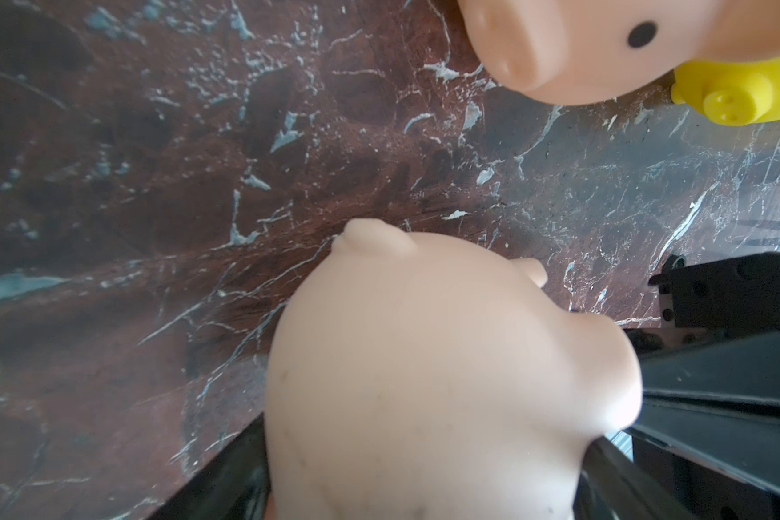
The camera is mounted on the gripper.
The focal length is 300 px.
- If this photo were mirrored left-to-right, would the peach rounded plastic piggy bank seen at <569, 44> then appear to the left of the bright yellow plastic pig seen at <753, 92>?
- no
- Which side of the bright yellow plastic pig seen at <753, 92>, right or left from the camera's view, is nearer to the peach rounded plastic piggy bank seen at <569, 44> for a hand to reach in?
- left
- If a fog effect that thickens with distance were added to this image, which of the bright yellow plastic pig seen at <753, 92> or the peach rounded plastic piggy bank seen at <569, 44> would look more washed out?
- the bright yellow plastic pig
